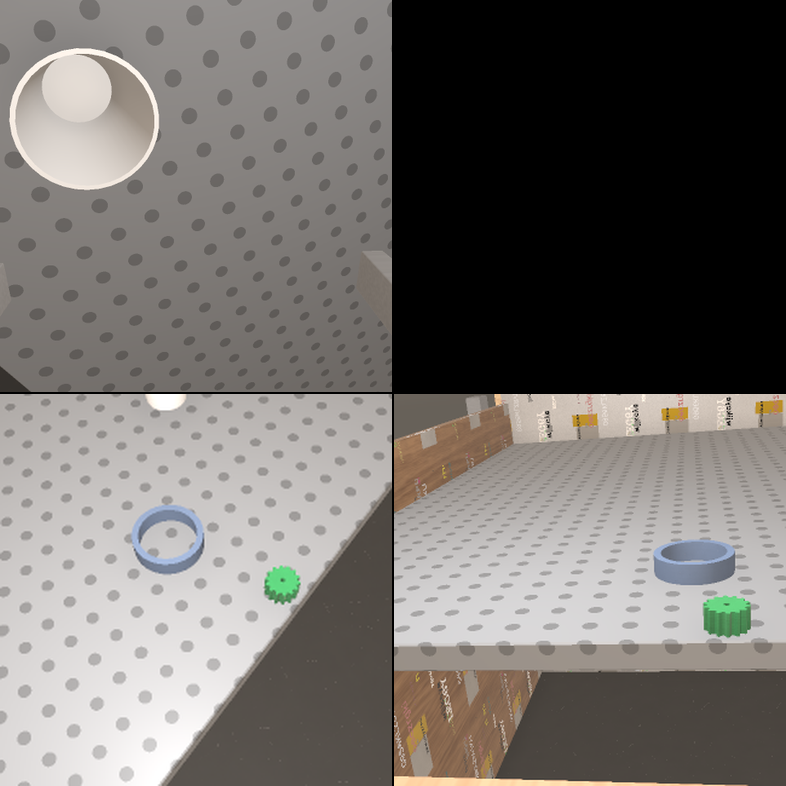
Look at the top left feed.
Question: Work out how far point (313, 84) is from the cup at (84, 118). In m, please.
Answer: 0.231

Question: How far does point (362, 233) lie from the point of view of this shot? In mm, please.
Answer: 528

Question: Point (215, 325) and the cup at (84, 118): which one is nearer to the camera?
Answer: cup at (84, 118)

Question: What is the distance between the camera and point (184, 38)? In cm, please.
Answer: 34.1

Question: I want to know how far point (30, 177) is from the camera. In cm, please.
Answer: 35.2

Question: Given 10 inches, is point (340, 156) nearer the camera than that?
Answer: no

